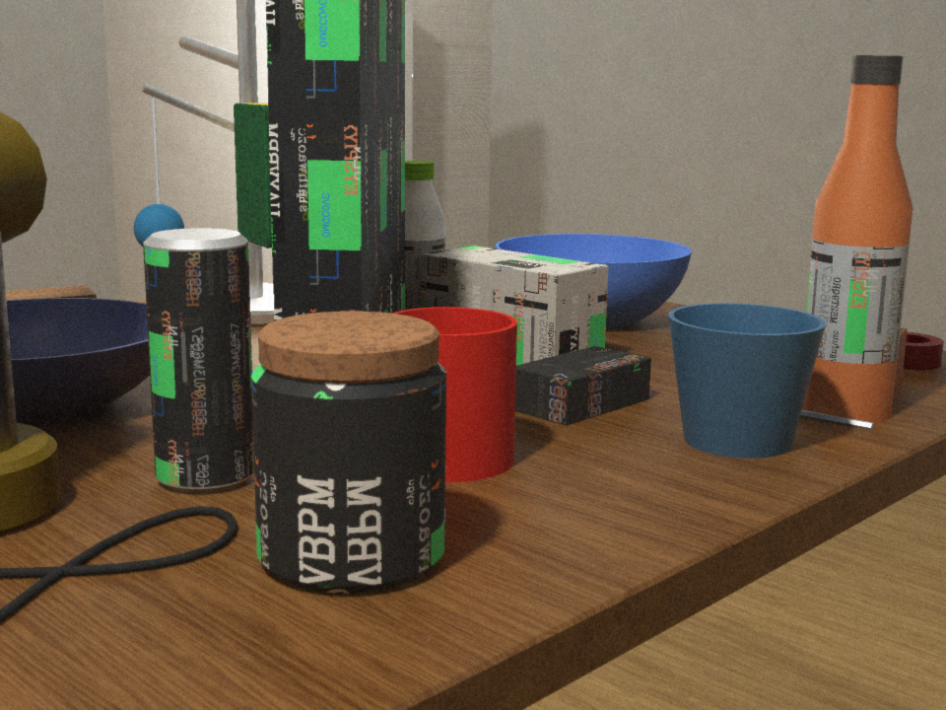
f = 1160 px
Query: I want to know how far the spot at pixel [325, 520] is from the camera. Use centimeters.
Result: 48.6 centimeters
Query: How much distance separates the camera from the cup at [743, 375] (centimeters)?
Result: 66.3 centimeters
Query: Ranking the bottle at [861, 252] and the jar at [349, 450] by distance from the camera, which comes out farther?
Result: the bottle
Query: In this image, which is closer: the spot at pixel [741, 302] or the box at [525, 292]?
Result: the box at [525, 292]
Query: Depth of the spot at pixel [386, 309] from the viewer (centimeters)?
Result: 82.2 centimeters
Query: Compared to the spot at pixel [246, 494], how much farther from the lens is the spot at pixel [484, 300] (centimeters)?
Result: 26.0 centimeters
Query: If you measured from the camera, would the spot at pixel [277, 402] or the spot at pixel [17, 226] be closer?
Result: the spot at pixel [277, 402]
